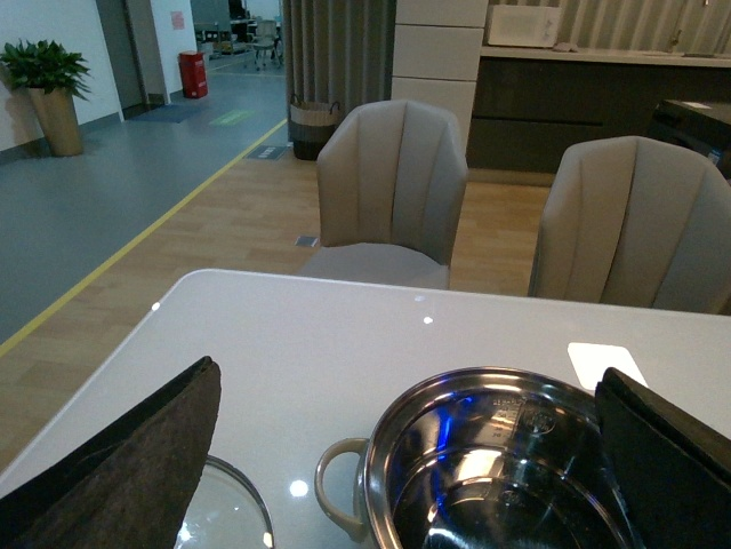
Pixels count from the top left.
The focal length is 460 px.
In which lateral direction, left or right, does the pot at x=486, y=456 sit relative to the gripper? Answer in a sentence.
To bring the tool in line with the pot at x=486, y=456, nudge it right.
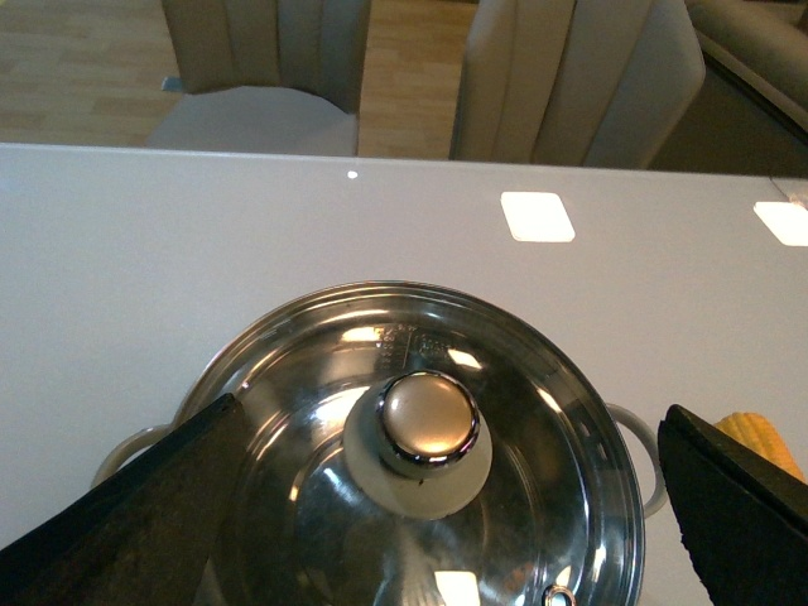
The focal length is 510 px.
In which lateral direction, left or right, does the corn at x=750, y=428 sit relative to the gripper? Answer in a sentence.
To bring the tool in line with the corn at x=750, y=428, nudge it right.
